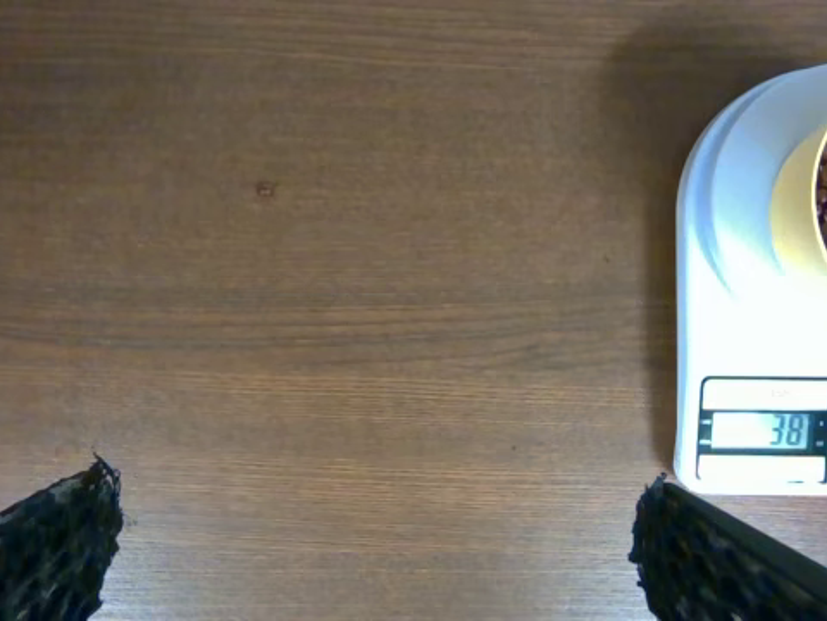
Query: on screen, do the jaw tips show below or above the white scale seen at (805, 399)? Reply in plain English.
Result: The jaw tips appear below the white scale seen at (805, 399) in the picture.
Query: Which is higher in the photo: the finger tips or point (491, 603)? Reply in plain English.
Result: The finger tips are higher in the photo.
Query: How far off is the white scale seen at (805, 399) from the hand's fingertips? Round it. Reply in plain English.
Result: Straight-line range from the fingertips to the white scale: 29 cm.
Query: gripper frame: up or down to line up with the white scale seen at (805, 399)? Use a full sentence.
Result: In the end effector's frame, pointing straight at the white scale seen at (805, 399) requires the gripper to move down.
